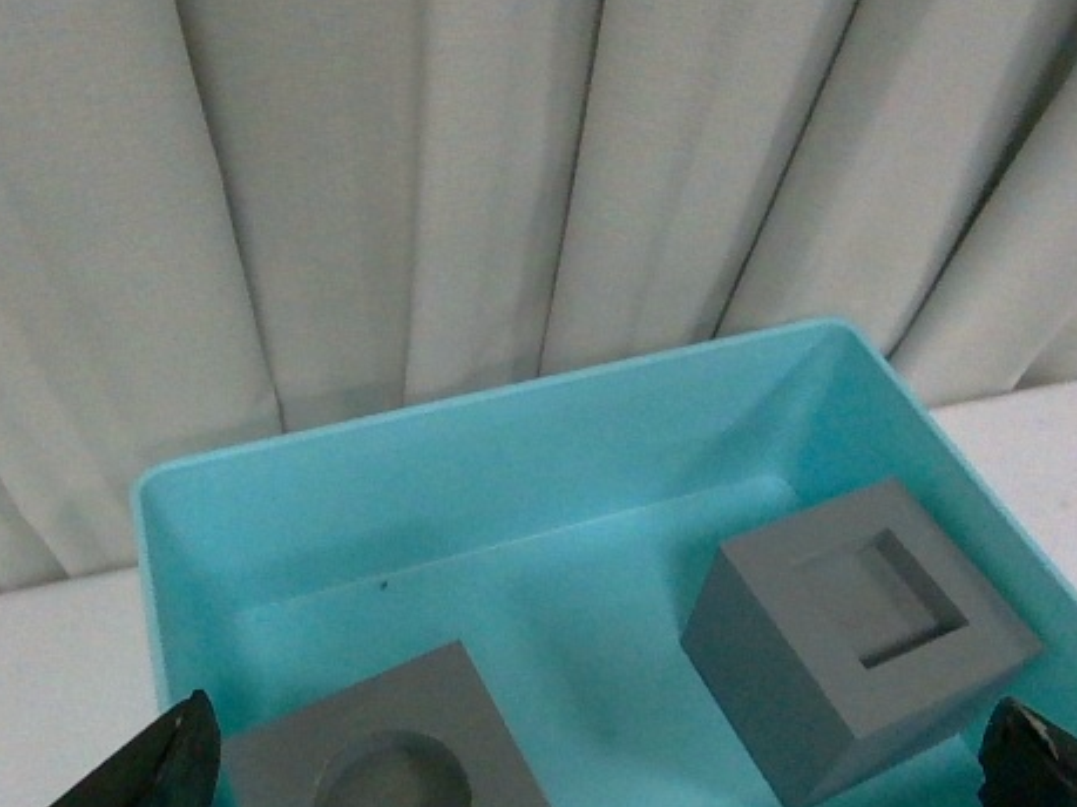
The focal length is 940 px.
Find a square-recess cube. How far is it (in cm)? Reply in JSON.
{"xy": [848, 639], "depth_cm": 34.4}
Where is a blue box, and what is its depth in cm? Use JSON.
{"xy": [538, 521], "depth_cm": 45.1}
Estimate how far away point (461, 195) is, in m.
0.308
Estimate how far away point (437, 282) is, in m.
0.335
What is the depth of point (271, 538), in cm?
39.3
